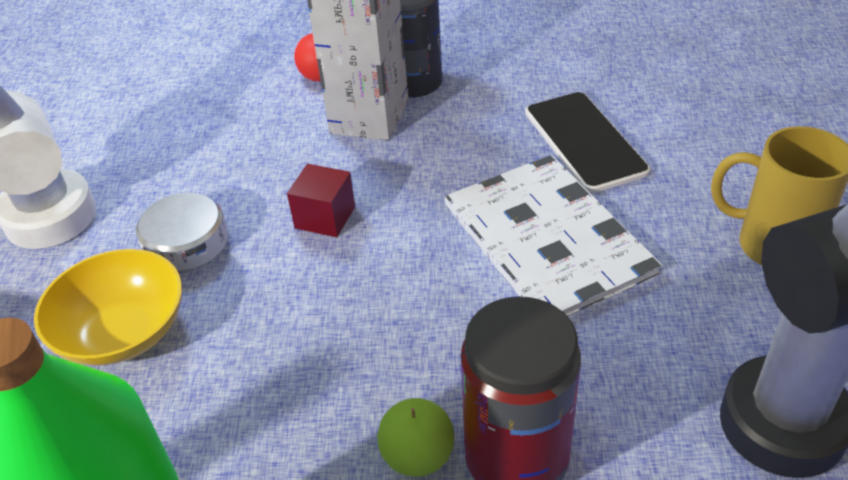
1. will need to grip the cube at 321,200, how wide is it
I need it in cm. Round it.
7cm
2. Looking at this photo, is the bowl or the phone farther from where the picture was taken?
The phone
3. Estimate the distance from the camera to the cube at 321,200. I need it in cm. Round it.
84cm
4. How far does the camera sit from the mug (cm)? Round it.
75cm
